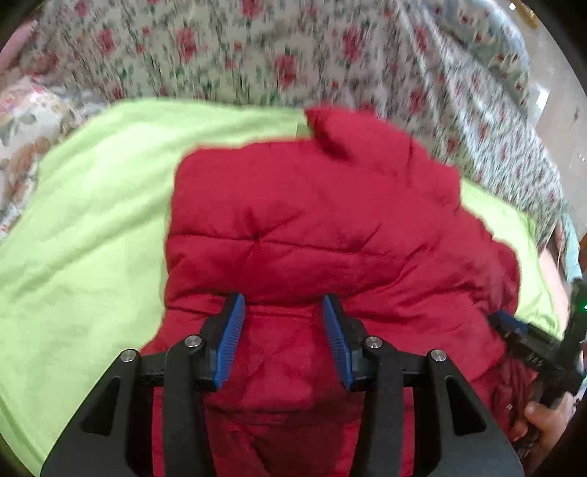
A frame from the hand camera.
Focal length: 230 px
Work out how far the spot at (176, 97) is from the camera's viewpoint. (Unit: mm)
263 millimetres.

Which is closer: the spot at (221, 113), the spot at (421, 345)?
The spot at (421, 345).

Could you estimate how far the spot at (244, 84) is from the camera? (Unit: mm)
261 millimetres.

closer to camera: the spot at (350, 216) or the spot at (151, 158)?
The spot at (350, 216).

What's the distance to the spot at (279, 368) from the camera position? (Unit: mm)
105 millimetres.

